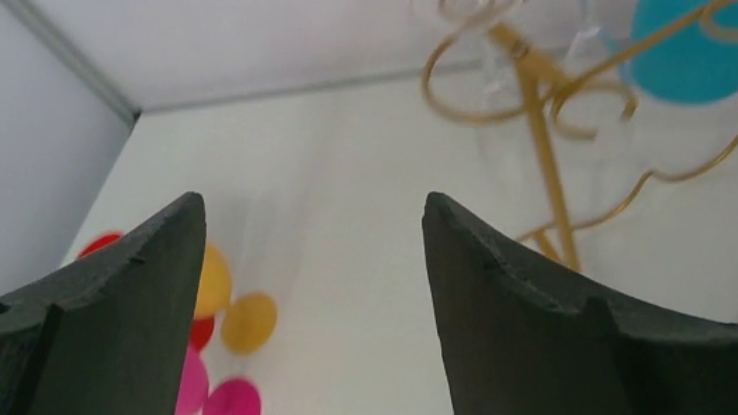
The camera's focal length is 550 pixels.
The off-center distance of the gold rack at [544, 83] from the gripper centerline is twelve centimetres right.
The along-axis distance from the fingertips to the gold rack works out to twelve centimetres.
